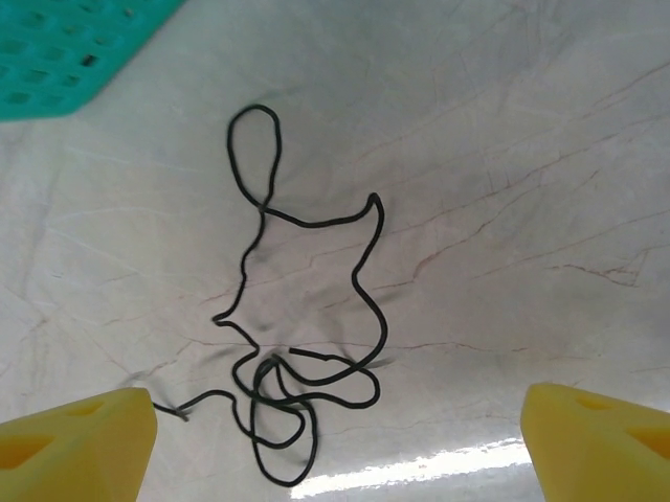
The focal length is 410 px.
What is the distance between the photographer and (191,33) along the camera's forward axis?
0.481ft

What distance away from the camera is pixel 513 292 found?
4.66 inches

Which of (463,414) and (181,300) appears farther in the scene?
(181,300)

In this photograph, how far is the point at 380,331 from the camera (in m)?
0.133

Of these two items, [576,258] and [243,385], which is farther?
[243,385]

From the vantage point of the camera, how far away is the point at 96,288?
0.573ft

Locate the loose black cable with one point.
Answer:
(281, 389)

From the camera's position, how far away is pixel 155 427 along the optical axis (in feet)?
0.318

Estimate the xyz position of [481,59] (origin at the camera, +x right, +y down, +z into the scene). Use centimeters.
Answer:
(4.3, -5.5, 11.5)

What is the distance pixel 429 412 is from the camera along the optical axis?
130 millimetres

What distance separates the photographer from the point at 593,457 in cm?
7.0

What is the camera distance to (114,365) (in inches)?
6.91

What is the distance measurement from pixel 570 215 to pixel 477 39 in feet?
0.183

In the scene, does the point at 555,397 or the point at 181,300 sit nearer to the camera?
the point at 555,397

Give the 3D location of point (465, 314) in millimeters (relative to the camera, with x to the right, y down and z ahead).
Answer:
(41, 19, 124)

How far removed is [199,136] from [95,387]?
0.121m

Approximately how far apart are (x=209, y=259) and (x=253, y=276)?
0.064 feet

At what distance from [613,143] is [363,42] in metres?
0.076
